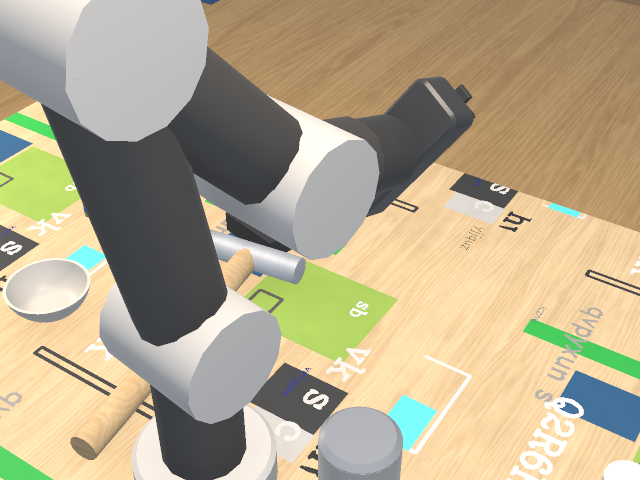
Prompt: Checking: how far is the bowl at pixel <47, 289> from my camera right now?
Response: 86.3 cm.

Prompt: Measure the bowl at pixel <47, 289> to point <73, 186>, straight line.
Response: 18.2 cm.

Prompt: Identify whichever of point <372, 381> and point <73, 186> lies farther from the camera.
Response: Point <73, 186>.

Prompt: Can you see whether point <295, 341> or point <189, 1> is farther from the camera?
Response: Point <295, 341>.

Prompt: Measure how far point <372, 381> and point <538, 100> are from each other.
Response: 196.7 cm.

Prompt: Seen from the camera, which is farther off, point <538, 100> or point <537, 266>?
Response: Point <538, 100>.

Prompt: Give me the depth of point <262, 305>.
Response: 85.3 cm.

